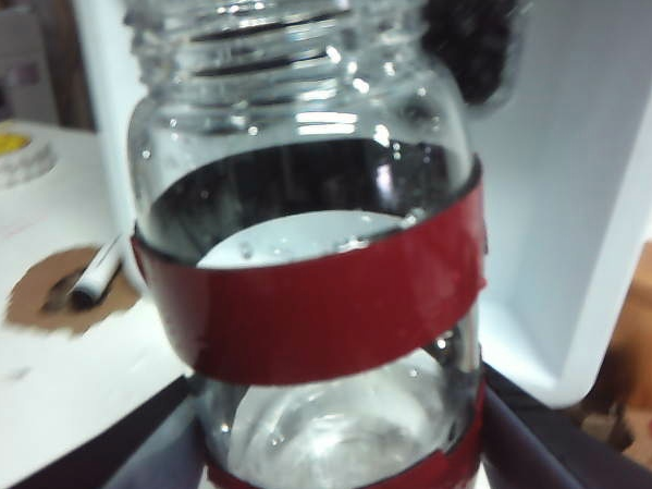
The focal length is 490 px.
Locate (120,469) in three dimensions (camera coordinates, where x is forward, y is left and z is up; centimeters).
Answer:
(7.7, 3.2, -3.5)

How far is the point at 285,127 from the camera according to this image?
0.079 m

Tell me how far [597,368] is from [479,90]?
0.126 meters

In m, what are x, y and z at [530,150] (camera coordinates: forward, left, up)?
(0.211, -0.087, 0.040)

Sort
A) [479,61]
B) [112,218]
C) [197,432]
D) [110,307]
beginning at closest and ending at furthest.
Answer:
[197,432] < [479,61] < [110,307] < [112,218]

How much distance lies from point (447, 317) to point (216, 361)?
36 millimetres

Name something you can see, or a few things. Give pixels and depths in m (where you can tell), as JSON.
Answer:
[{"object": "gray-black baffle", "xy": [474, 37], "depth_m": 0.171}, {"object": "bottle", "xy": [306, 255]}]

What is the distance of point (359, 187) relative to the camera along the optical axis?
76 millimetres

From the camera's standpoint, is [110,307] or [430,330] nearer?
[430,330]

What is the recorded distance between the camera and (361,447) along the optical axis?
0.084 metres

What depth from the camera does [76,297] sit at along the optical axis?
0.301m

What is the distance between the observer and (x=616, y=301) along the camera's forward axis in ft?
0.625

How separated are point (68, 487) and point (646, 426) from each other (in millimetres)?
242

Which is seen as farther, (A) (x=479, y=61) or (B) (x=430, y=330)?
(A) (x=479, y=61)

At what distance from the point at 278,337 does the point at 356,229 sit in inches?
0.76

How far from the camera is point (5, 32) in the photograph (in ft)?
4.898

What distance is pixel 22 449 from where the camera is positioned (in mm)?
214

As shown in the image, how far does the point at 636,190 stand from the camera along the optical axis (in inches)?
6.78
